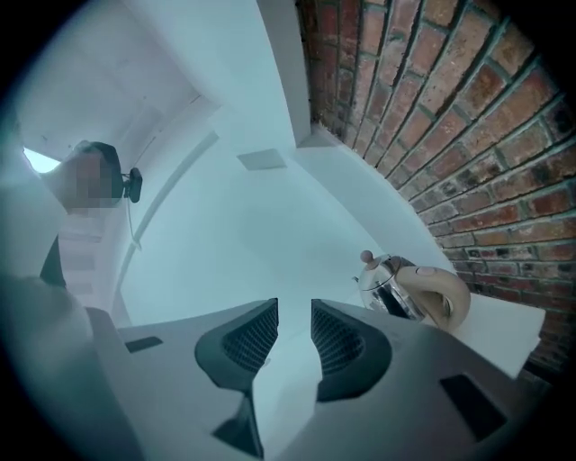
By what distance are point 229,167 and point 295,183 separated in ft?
1.48

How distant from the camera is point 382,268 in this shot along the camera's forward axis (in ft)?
0.64

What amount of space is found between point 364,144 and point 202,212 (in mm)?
902

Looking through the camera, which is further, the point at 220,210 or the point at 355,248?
the point at 220,210

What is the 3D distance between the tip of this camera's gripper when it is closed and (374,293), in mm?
183

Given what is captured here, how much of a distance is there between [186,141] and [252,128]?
707 mm

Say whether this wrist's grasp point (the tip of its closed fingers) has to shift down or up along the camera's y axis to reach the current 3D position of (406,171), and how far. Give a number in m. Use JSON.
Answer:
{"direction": "up", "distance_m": 0.231}

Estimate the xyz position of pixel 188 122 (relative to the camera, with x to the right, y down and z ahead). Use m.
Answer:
(-0.931, -1.000, 0.870)

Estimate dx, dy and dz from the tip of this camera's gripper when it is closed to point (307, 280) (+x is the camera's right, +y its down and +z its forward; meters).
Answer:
(0.089, 0.173, 0.485)

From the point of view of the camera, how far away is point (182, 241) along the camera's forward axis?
75.7 cm

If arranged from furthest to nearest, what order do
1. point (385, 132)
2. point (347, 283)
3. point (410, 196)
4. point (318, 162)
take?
point (347, 283) → point (318, 162) → point (410, 196) → point (385, 132)

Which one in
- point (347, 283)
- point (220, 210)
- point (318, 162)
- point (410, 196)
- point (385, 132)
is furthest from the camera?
point (220, 210)

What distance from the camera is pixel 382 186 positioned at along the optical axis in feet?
1.41

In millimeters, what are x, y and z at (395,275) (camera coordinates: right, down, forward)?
(164, 68, 171)

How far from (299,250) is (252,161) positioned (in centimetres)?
50.4

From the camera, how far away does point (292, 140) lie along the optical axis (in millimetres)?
478

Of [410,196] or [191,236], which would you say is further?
[191,236]

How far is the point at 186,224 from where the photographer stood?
2.518 feet

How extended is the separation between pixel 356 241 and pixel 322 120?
0.54 meters

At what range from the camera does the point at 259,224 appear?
26.33 inches

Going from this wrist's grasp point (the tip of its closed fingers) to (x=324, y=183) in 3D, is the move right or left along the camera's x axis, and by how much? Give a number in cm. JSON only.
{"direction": "right", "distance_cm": 13.8}

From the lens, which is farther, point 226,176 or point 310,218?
point 226,176

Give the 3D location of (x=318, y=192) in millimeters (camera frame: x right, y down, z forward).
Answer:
(125, -168, 564)

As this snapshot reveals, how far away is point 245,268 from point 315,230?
398mm

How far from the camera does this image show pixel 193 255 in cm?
72.6

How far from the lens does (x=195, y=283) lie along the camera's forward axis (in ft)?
2.29

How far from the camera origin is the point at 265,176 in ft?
2.29
